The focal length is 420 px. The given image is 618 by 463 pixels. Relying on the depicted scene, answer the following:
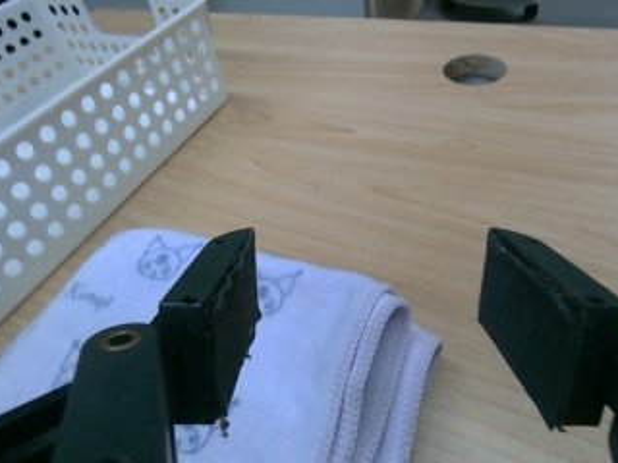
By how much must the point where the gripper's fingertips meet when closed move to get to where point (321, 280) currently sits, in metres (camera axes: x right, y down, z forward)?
(-0.010, 0.015, 0.067)

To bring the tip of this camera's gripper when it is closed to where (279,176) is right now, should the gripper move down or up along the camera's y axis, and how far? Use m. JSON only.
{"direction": "up", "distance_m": 0.043}

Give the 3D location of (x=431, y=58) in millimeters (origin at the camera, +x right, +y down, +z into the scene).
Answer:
(105, -148, 351)

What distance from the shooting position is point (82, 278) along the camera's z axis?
0.206 metres

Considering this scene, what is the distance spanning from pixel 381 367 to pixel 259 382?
0.154 feet

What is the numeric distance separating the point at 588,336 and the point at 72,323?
196 mm

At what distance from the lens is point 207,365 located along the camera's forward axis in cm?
7.1

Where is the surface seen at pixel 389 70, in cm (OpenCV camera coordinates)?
(6.8, -13.6, 35.0)

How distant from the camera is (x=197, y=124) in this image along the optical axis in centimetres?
33.2

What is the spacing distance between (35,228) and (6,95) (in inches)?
8.84

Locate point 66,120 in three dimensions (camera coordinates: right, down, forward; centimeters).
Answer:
(-13.4, -6.2, 24.1)

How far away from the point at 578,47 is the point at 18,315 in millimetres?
435

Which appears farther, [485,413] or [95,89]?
[95,89]

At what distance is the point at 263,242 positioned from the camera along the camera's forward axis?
0.245 m

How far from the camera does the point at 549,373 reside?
72mm

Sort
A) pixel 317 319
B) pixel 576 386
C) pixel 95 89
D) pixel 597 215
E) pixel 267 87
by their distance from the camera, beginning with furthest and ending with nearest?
pixel 267 87 > pixel 95 89 > pixel 597 215 > pixel 317 319 > pixel 576 386

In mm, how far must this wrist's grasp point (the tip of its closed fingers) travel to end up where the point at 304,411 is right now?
73

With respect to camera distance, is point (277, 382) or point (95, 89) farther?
point (95, 89)

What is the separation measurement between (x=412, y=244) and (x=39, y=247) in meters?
0.209

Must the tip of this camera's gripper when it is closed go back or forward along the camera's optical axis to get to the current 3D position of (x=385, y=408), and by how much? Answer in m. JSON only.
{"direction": "forward", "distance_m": 0.039}

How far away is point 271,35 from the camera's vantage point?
1.443 feet

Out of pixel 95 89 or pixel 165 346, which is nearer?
pixel 165 346

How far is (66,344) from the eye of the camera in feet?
0.604

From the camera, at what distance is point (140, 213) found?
28.3cm

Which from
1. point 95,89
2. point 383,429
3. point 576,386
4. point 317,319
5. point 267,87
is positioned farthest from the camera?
point 267,87

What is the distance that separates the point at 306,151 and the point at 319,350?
16.8 cm

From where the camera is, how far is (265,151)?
0.999 ft
